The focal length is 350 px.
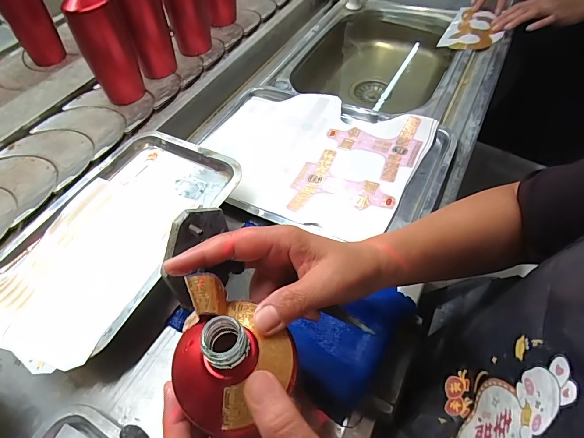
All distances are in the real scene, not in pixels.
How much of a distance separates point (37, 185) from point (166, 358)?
362mm

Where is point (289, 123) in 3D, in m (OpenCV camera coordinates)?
(-0.005, -0.165, 0.606)

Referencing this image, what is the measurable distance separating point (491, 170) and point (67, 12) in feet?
4.06

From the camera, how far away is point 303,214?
482 mm

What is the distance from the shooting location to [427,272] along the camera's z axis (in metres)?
0.32

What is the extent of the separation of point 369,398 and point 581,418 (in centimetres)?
16.3

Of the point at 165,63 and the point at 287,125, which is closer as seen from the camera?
the point at 287,125

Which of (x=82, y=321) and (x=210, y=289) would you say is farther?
(x=82, y=321)

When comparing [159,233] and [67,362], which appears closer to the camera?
[67,362]

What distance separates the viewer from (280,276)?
0.868ft

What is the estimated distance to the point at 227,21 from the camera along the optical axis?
2.771ft

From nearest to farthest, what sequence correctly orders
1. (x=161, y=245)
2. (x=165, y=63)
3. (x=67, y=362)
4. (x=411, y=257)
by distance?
(x=411, y=257), (x=67, y=362), (x=161, y=245), (x=165, y=63)

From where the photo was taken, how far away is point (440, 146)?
0.56m

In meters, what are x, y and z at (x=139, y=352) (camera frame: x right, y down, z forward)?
(-0.176, 0.155, 0.390)

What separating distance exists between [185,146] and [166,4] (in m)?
0.39

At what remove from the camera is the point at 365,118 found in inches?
24.21

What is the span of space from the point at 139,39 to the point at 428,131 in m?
0.55

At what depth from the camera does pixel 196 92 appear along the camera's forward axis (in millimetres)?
644

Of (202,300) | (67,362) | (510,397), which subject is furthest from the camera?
(67,362)

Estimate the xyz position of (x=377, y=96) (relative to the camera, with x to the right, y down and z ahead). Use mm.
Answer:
(186, -269, 785)

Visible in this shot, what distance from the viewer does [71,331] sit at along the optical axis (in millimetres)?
344

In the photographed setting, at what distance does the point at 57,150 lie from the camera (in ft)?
1.89

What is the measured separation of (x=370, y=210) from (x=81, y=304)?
374 mm
